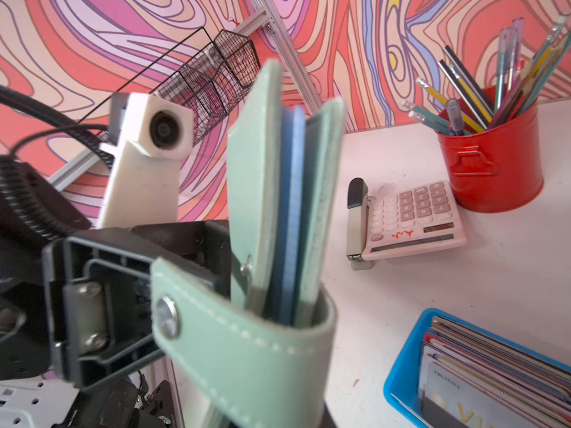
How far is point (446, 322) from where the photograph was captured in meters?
0.23

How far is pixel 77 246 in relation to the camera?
10.2 cm

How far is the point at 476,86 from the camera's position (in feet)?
1.01

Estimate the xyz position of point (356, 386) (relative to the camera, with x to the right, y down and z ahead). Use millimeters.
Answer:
(79, 181, 271)

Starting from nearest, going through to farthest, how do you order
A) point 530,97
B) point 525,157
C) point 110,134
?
point 110,134
point 530,97
point 525,157

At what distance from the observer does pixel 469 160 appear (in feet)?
0.95

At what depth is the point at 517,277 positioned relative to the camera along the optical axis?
0.26m

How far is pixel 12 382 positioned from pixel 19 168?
0.28 metres

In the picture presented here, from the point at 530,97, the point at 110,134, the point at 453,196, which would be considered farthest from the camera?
the point at 453,196

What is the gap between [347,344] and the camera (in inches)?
12.13

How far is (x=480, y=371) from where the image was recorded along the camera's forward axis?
0.637ft

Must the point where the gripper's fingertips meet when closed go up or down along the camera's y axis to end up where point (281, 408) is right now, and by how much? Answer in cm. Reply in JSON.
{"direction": "up", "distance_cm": 1.7}

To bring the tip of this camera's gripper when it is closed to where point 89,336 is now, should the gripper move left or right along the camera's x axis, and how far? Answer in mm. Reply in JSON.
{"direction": "left", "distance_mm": 80}

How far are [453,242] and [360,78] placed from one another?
500 mm

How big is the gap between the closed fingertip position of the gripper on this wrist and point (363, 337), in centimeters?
25.0

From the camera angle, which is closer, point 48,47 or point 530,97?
point 530,97

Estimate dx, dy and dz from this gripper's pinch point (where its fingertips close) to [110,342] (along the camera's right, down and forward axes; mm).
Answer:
(-74, 4, 10)

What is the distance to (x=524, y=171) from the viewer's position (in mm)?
283

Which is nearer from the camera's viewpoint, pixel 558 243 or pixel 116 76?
pixel 558 243

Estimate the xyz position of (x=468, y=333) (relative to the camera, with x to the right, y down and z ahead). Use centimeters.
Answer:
(15.8, 9.7, 21.5)

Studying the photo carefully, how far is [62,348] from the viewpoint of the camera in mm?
107

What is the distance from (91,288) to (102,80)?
0.57 metres

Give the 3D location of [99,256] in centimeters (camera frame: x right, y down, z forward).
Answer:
(-7.9, 1.7, 9.9)

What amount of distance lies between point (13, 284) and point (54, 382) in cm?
21.9

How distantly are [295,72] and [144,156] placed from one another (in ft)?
2.27

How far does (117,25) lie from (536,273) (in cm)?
78.4

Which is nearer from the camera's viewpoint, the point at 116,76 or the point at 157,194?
the point at 157,194
